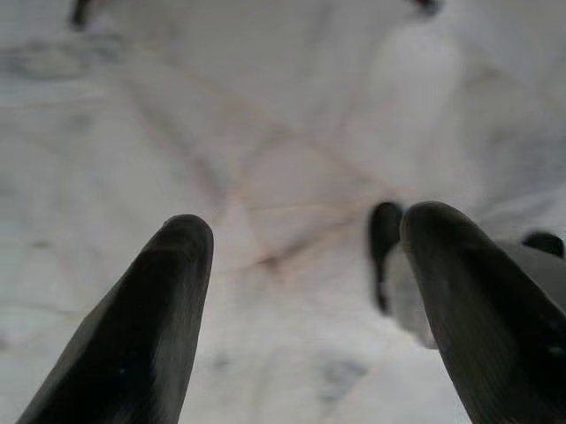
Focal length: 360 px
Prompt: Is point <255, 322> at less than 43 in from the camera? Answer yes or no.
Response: yes

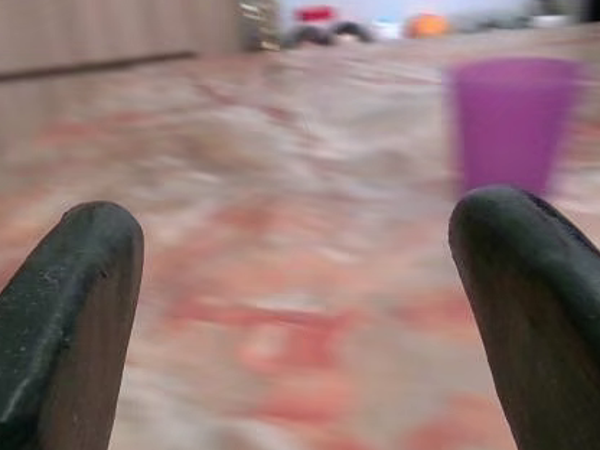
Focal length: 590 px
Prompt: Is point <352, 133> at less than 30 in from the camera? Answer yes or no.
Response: yes

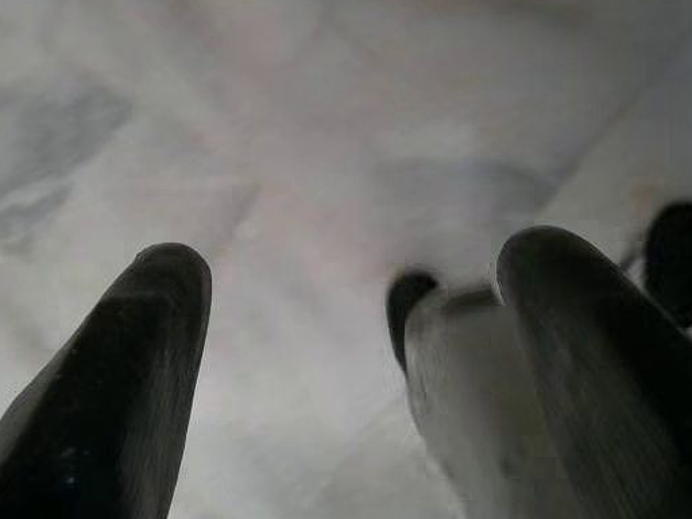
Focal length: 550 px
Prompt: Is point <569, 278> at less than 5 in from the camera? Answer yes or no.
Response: yes

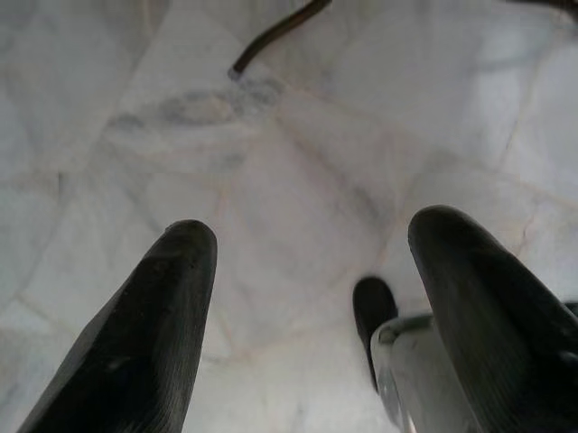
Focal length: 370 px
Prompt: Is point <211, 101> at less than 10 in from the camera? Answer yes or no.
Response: no

